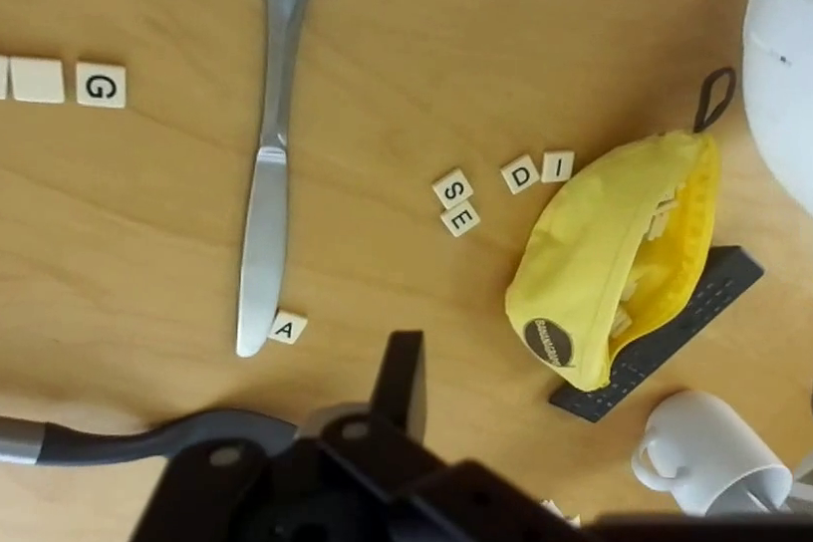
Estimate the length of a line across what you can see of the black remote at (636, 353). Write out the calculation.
Real size ≈ 17.7 cm
Edge pixels: (570, 413), (747, 253)
Apparent size = √((747 - 570)² + (413 - 253)²) = 239 px
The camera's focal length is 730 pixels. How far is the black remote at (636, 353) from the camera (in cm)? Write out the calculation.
Distance from the camera = focal length × real size / apparent size = 730 × 17.7 / 239 = 54.1 cm
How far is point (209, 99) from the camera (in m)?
0.34
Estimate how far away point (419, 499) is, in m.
0.10
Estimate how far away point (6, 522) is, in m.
0.44
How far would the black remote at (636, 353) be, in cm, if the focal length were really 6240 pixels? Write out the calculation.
Distance from the camera = focal length × real size / apparent size = 6240 × 17.7 / 239 = 462.1 cm
